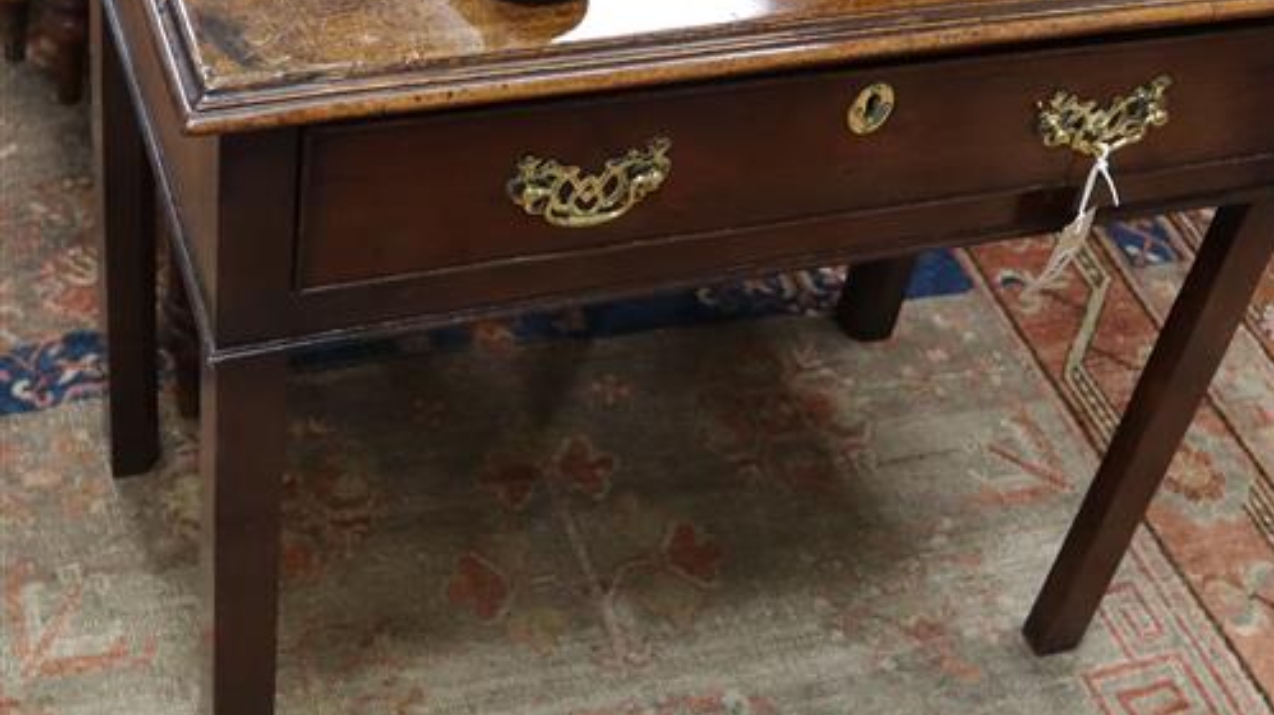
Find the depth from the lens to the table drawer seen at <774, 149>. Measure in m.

1.81

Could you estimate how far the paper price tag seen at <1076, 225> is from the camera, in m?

1.93

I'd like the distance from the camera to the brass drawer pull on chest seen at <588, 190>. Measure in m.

1.77

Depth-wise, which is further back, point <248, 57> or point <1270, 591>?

point <1270, 591>

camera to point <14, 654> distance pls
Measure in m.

2.15

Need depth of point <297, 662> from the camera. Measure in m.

2.19

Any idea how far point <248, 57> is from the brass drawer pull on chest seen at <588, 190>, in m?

0.22

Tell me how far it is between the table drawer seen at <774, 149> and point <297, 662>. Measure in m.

0.61

